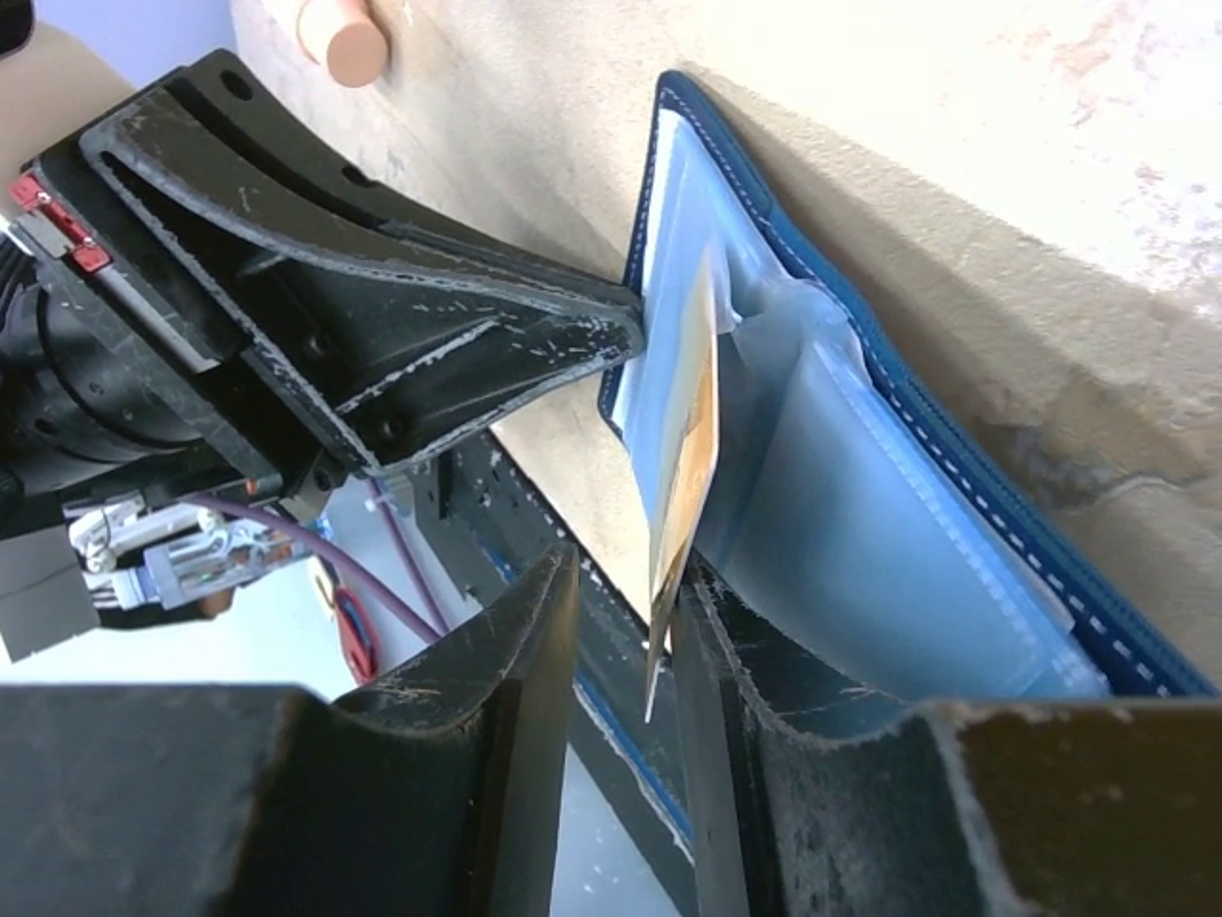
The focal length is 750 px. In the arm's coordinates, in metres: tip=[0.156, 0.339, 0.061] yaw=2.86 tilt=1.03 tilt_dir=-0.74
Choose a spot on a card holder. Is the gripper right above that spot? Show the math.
Card holder: pixel (860, 520)
Where the gripper would land: (749, 510)
Gap right in the picture ≈ 0.031 m
Gap up in the picture ≈ 0.014 m
Picture right, in the arm's axes = (cos(yaw), sin(yaw)) = (cos(2.86), sin(2.86)) = (-0.961, 0.278)
Picture up, in the arm's axes = (-sin(yaw), cos(yaw)) = (-0.278, -0.961)
Move = gap right * picture right + gap up * picture up = 0.031 * (-0.961, 0.278) + 0.014 * (-0.278, -0.961) = (-0.034, -0.005) m
New position = tip + move = (0.156, 0.339) + (-0.034, -0.005) = (0.122, 0.334) m
Distance to move = sqrt((-0.034)^2 + (-0.005)^2) = 0.034 m
Lined up (within 0.02 m)? 0.034 >= 0.02, so no
